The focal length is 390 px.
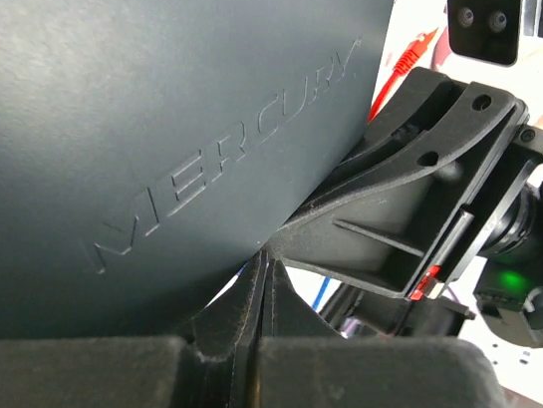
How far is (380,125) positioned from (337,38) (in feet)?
0.25

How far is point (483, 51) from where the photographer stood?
0.19 metres

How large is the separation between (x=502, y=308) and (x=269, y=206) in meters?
0.21

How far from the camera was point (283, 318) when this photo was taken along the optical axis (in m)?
0.08

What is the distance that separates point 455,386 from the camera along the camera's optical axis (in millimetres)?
30

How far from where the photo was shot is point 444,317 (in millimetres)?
448

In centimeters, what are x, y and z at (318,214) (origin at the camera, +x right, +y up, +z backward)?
(1.9, -0.4, -15.5)

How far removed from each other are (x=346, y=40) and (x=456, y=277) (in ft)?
0.41

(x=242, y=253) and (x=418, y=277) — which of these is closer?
(x=242, y=253)

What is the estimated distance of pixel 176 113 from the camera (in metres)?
0.07

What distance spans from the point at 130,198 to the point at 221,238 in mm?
41

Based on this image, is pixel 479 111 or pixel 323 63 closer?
pixel 323 63

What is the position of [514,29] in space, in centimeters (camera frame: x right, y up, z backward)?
(10.8, 7.7, -16.9)

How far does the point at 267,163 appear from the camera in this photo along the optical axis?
113 millimetres

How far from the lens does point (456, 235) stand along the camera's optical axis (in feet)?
0.57

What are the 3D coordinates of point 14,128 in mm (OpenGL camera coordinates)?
(-32, 9, -49)

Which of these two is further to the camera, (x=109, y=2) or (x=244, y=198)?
(x=244, y=198)

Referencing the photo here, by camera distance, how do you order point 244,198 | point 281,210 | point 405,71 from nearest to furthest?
1. point 244,198
2. point 281,210
3. point 405,71

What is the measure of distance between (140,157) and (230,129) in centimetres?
2.6

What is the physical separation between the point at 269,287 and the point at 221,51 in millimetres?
60

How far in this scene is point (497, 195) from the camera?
0.564ft

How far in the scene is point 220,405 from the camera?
0.05m

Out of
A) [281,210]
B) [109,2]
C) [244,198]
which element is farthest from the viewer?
[281,210]
